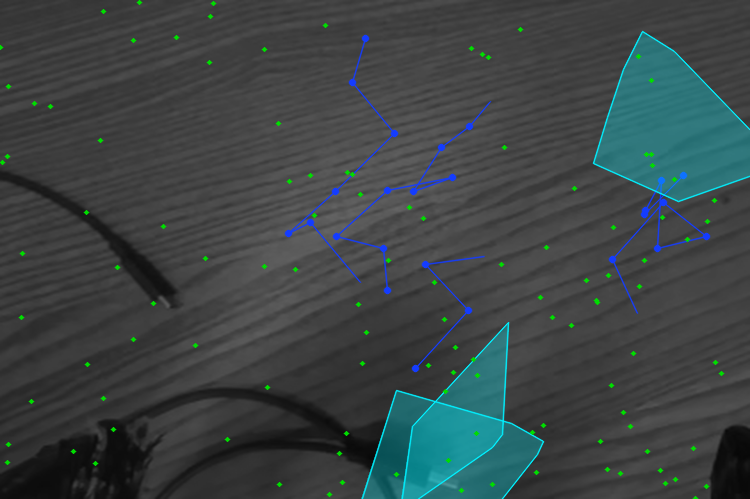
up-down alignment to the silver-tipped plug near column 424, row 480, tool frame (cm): down: 12.1
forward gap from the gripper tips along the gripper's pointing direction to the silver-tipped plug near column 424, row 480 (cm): 10.7
